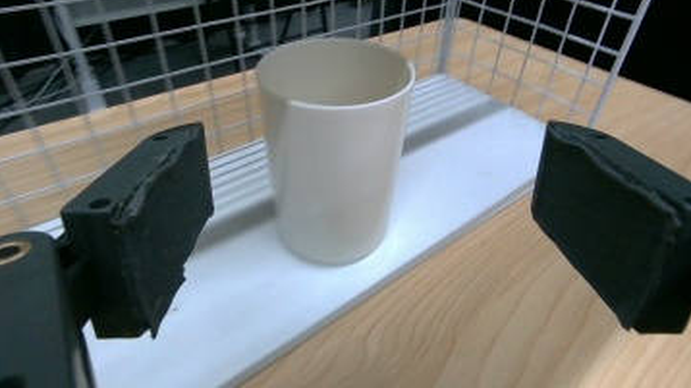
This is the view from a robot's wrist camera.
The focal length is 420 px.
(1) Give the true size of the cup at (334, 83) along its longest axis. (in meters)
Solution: approx. 0.123 m
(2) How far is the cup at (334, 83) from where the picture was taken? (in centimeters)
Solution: approx. 23.6 cm
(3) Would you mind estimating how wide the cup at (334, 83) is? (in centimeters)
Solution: approx. 6.5 cm
